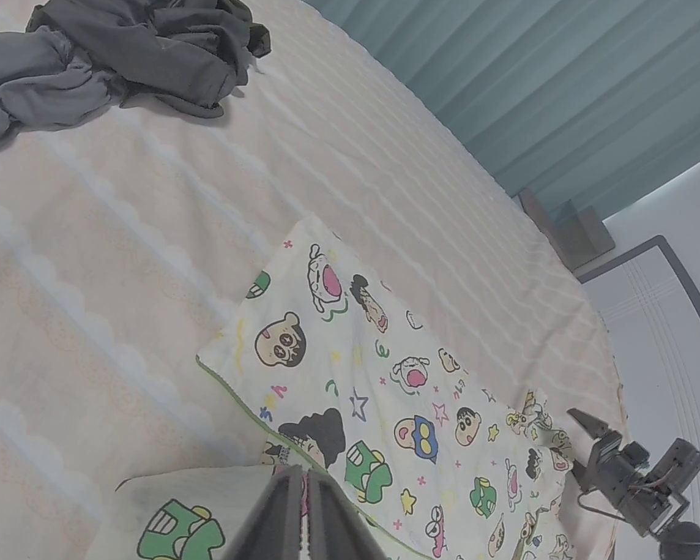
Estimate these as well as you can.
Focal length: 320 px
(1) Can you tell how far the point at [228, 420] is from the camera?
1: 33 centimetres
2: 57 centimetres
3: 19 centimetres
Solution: 3
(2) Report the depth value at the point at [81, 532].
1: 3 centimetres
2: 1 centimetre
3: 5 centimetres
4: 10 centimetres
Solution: 4
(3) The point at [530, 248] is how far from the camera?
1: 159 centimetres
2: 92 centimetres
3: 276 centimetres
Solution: 2
